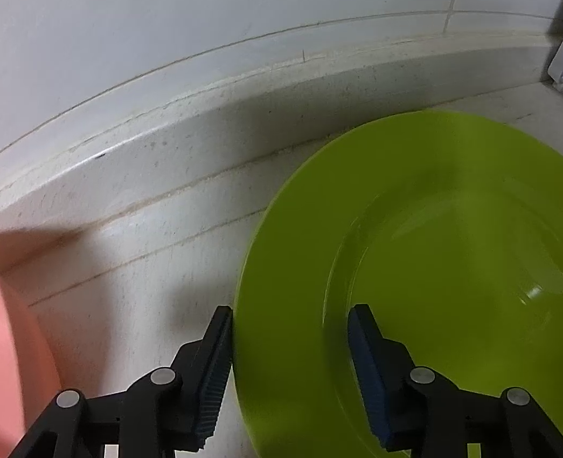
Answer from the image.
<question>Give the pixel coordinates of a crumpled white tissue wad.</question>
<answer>This image doesn't seem to have a crumpled white tissue wad in it.</answer>
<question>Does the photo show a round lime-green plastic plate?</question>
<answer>Yes.</answer>
